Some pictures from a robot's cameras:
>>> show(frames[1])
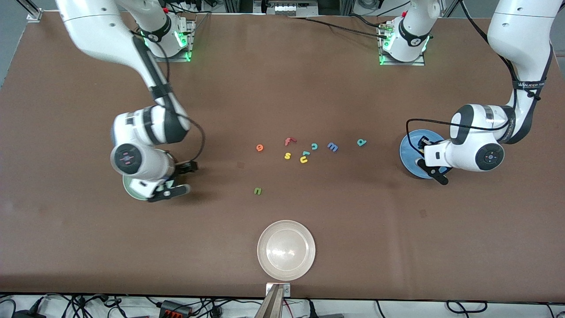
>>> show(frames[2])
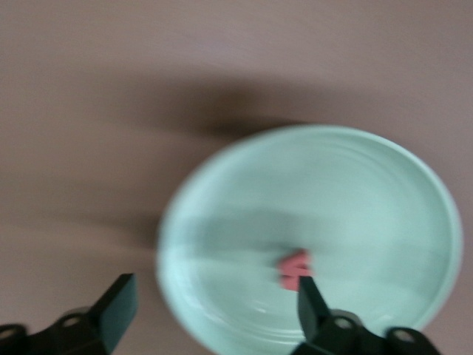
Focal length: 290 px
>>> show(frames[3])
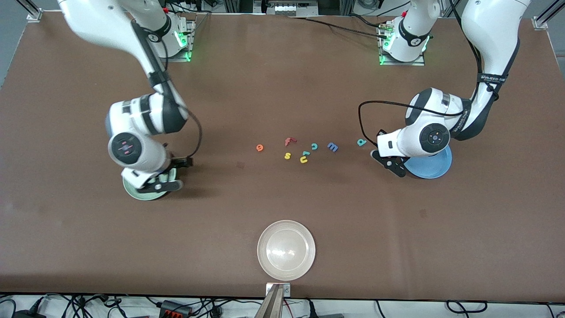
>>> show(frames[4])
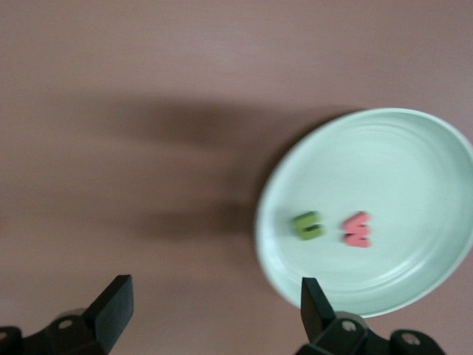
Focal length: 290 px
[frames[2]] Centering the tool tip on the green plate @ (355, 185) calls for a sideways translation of 9.0 cm right.
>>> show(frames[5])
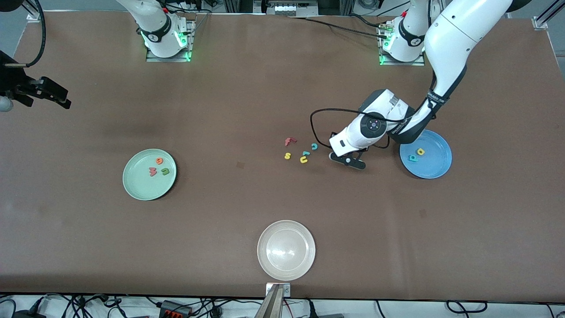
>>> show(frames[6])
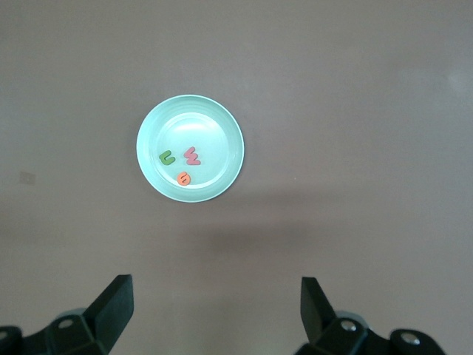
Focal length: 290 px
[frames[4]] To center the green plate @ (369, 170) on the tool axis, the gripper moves 12.7 cm right and 5.7 cm up.
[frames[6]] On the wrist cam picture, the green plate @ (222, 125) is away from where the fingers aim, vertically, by 11.6 cm up.
